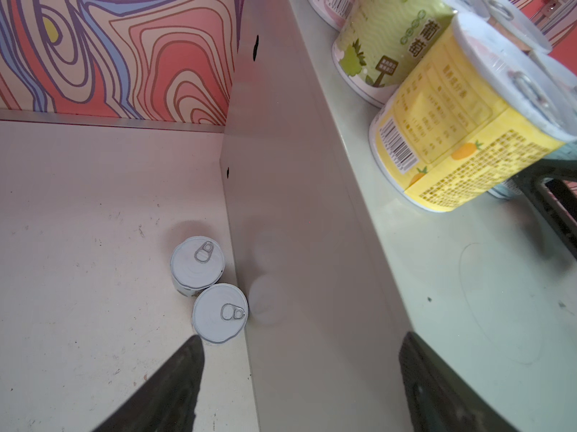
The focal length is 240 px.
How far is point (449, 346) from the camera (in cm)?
10.6
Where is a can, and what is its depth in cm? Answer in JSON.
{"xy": [477, 114], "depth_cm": 10.0}
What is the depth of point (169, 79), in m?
0.459
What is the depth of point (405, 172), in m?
0.132
